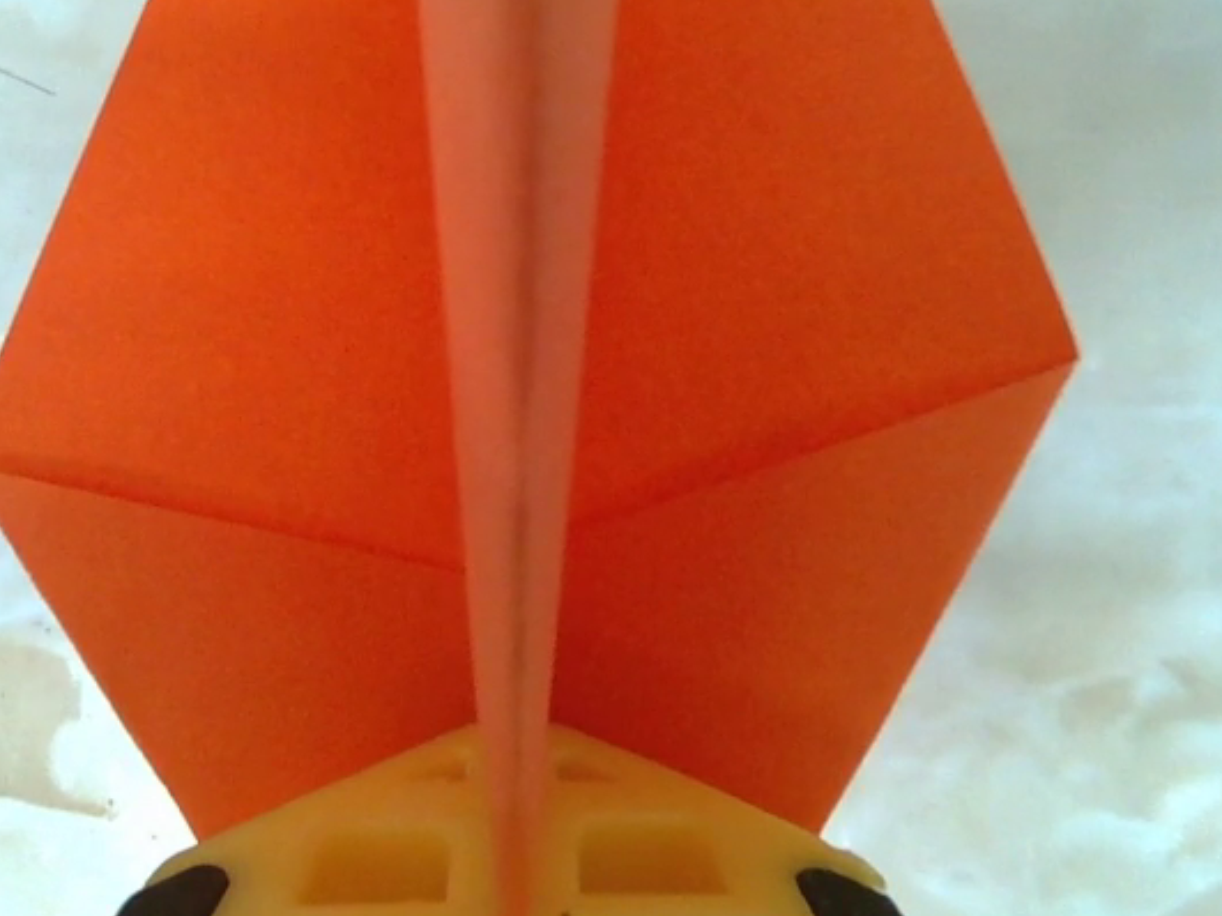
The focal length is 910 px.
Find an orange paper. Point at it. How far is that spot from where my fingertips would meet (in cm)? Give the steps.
Where the fingertips would meet: pixel (517, 768), depth ≈ 9.3 cm
Orange paper: pixel (422, 357), depth ≈ 9.4 cm
Forward = object depth - fingertip depth = 9.4 - 9.3 = 0.1 cm
Right of the fingertips ≈ -1.0 cm
Down from the fingertips ≈ -4.2 cm
Straight-line distance = √(forward² + right² + down²) = √(0.1² + (-1.0)² + (-4.2)²) = 4.3 cm
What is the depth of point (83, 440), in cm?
9.4
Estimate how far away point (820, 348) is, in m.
0.089
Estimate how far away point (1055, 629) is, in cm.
11.7
